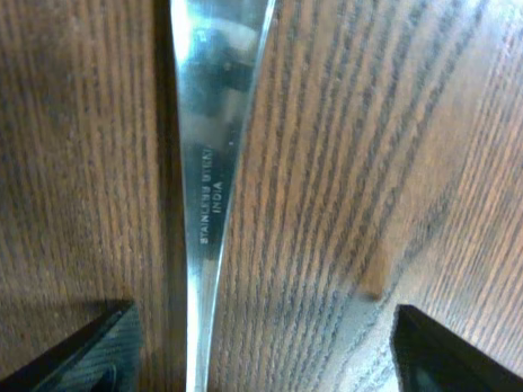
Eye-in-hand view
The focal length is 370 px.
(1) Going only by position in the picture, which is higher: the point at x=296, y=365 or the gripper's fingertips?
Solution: the gripper's fingertips
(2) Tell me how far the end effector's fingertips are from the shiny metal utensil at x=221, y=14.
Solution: ~73 mm
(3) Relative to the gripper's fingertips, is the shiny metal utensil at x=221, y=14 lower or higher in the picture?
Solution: higher
